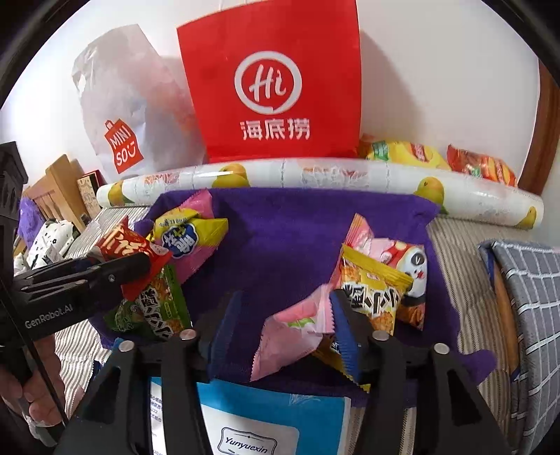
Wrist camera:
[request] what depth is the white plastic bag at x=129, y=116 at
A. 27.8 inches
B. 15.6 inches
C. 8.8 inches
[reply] C
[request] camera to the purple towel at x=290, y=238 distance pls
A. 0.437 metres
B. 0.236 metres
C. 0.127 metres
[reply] B
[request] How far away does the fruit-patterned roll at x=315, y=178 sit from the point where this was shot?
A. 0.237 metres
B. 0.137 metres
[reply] A
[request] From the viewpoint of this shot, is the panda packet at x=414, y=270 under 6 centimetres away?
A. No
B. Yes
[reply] A
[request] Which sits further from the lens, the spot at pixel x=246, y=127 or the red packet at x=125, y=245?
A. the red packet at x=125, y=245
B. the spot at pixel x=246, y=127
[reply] B
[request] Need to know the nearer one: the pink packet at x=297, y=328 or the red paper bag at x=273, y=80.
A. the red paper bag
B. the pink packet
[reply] B
